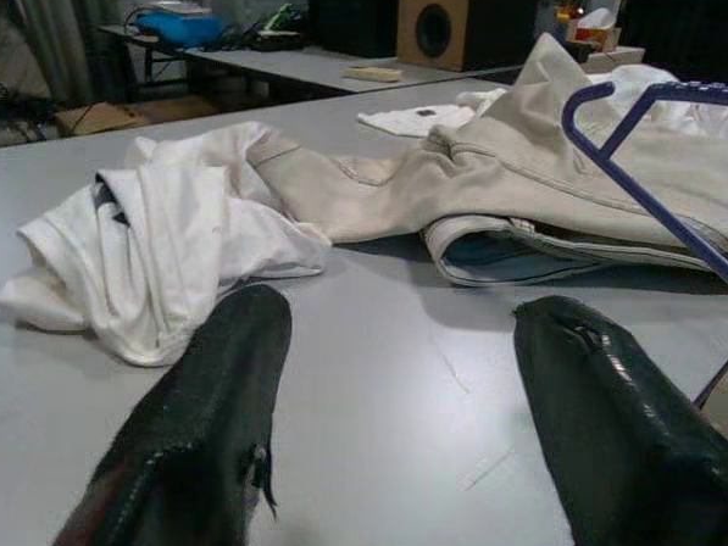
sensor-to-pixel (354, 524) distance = 19cm
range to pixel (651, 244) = 33cm
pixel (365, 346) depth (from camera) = 28cm
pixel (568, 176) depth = 40cm
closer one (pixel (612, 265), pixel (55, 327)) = Pixel (55, 327)
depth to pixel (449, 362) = 27cm
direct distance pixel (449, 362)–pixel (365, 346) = 5cm
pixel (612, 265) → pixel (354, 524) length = 24cm
